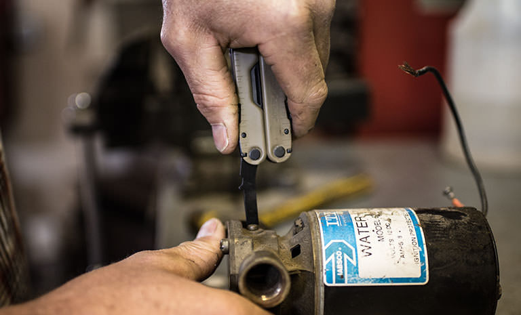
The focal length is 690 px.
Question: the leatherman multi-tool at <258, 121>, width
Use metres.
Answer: I'd estimate 0.033 metres.

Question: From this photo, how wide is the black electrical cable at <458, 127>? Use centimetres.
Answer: I'd estimate 0.4 centimetres.

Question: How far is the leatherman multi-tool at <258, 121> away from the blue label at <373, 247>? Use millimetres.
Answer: roughly 110 millimetres

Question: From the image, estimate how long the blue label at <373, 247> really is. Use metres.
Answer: close to 0.062 metres

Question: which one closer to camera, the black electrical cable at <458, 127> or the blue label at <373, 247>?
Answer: It looks like the blue label is nearer.

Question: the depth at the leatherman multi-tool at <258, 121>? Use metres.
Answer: The depth is 0.447 metres.

